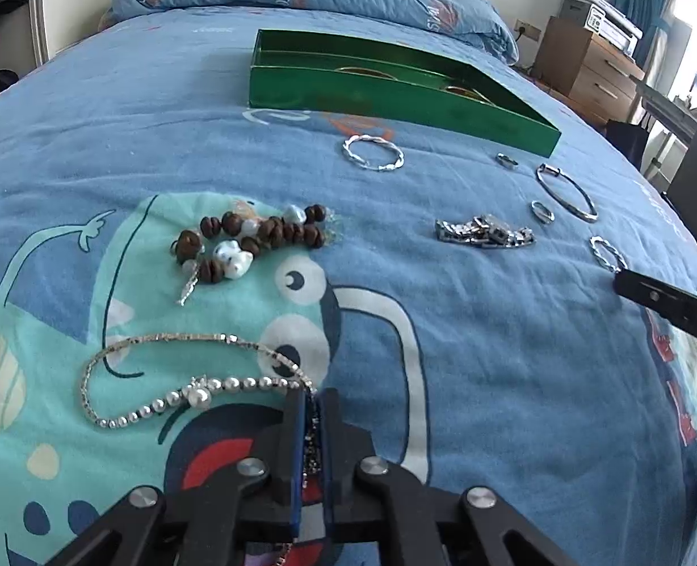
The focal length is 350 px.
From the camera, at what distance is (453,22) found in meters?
1.002

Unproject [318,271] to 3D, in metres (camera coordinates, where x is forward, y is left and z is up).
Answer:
(0.148, 0.013, 0.005)

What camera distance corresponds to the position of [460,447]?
0.115m

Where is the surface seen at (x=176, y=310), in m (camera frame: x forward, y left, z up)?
(0.124, 0.067, -0.010)

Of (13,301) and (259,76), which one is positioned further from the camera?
(259,76)

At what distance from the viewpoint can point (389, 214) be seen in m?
0.182

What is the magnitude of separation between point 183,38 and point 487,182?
0.539m

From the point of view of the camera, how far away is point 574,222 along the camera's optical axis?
225 mm

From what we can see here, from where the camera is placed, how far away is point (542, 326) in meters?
0.155

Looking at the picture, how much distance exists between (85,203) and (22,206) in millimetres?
55

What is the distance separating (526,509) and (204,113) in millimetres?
298

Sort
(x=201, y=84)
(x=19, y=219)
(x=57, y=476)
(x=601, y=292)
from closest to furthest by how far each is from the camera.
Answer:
(x=57, y=476) < (x=19, y=219) < (x=601, y=292) < (x=201, y=84)

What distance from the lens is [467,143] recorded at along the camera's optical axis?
0.862 feet

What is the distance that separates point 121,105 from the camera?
226mm

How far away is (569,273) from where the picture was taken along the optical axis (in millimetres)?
183

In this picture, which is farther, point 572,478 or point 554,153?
point 554,153

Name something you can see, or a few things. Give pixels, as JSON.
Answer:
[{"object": "pearl-and-crystal necklace", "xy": [181, 377]}]

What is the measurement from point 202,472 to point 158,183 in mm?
148
